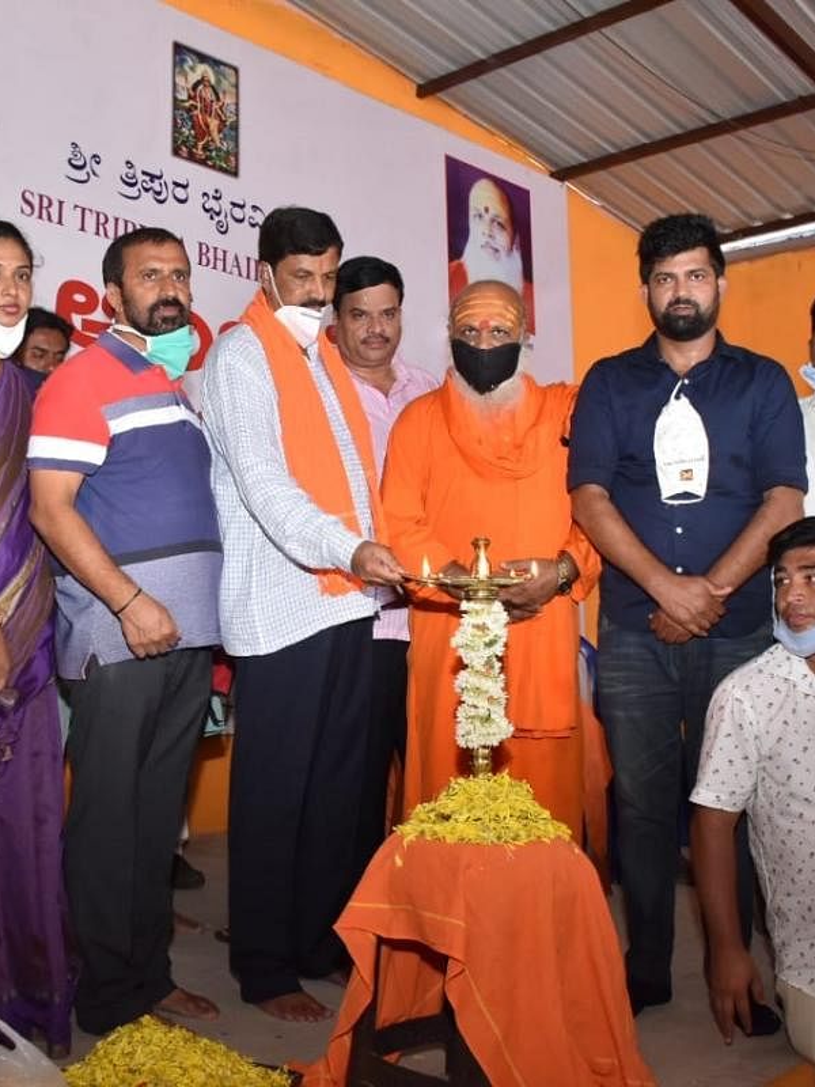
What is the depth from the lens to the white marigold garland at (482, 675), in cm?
239.5
